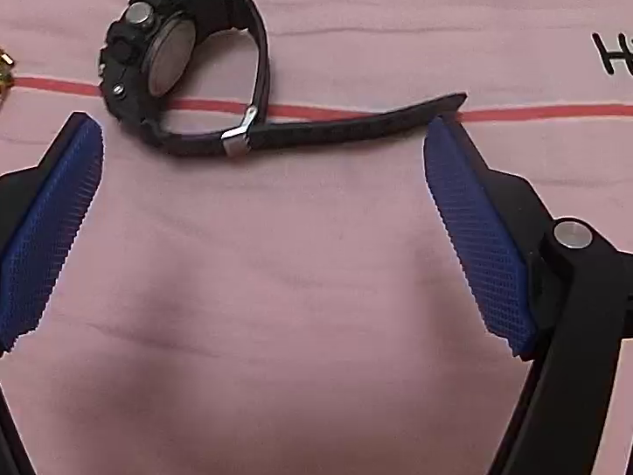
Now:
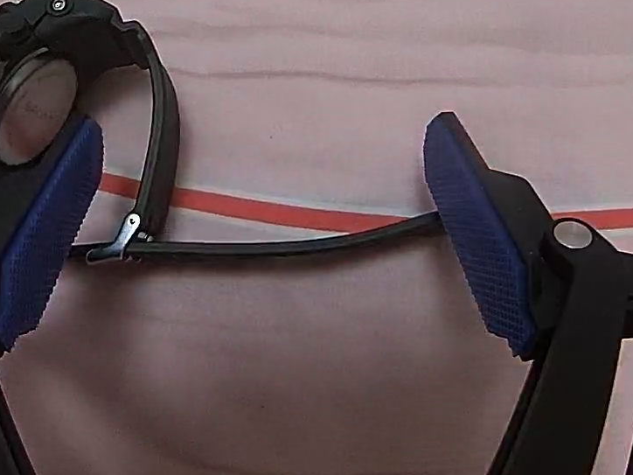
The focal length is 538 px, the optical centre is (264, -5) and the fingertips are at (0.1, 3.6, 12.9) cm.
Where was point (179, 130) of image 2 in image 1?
[268, 65]
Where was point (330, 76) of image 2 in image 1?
[366, 30]
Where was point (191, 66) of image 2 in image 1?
[270, 28]
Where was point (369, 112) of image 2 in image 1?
[394, 50]
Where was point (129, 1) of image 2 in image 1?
out of view
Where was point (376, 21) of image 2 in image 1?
out of view
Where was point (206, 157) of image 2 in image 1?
[286, 84]
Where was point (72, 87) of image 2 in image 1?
[191, 42]
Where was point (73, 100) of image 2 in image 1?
[191, 52]
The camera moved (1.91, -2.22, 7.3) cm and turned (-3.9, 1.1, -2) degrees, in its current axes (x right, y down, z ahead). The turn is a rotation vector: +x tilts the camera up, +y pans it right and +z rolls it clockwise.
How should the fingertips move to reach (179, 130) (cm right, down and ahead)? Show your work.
Same point in image 1: (268, 65)
Lens distortion: small
Without the rotation = (268, 65) rotated by (3.9, -1.1, 2) degrees = (256, 28)
Parallax in y = 28 - 130 = -102 px
Pixels from centre = 28 - (-5) = 33 px
Depth = (focal length × move down - pixels from centre × move ahead) / parallax = (538 × (-2.22) - 33 × 7.3) / (-102) = (-1194.36 - 240.9) / (-102) = -1435.26 / (-102) = 14.1 cm
Right of the camera = (x - centre x) × depth / focal length = (179 - 264) × 14.1 / 538 = -2.2 cm
Down from the camera = (y - centre y) × depth / focal length = (130 - (-5)) × 14.1 / 538 = 3.5 cm
Offset = (right, down, depth) - fingertips = (-2.2, 3.5, 14.1) - (0.1, 3.6, 12.9) = (-2.3, -0.1, 1.2) cm
Would the fingertips close on that exact spot? maybe
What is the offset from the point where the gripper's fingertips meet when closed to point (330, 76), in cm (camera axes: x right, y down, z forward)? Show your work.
Same point in image 1: (366, 30)
Lens distortion: small
Without the rotation = (366, 30) rotated by (3.9, -1.1, 2) degrees = (354, -3)
Parallax in y = -3 - 76 = -79 px
Pixels from centre = -3 - (-5) = 2 px
Depth = (focal length × move down - pixels from centre × move ahead) / parallax = (538 × (-2.22) - 2 × 7.3) / (-79) = (-1194.36 - 14.6) / (-79) = -1208.96 / (-79) = 15.3 cm
Right of the camera = (x - centre x) × depth / focal length = (330 - 264) × 15.3 / 538 = 1.9 cm
Down from the camera = (y - centre y) × depth / focal length = (76 - (-5)) × 15.3 / 538 = 2.3 cm
Offset = (right, down, depth) - fingertips = (1.9, 2.3, 15.3) - (0.1, 3.6, 12.9) = (1.8, -1.3, 2.4) cm
Would the fingertips close on that exact spot? no
